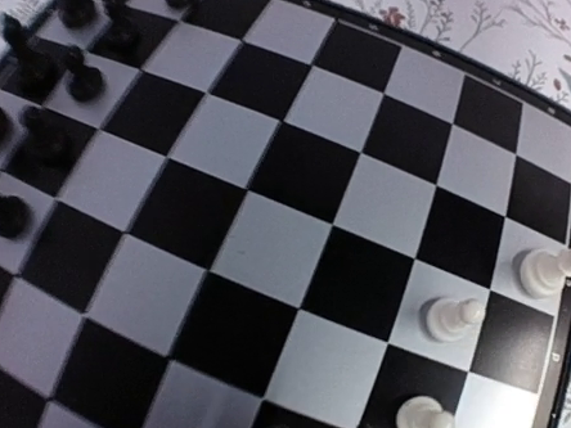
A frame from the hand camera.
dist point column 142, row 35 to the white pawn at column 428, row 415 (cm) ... 18.7
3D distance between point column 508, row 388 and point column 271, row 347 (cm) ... 8.6
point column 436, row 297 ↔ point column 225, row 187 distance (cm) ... 8.3
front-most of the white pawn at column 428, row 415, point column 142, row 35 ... white pawn at column 428, row 415
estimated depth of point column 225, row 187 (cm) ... 15.3
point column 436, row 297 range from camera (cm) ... 14.4
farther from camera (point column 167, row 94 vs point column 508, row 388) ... point column 167, row 94
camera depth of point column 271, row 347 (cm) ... 13.5
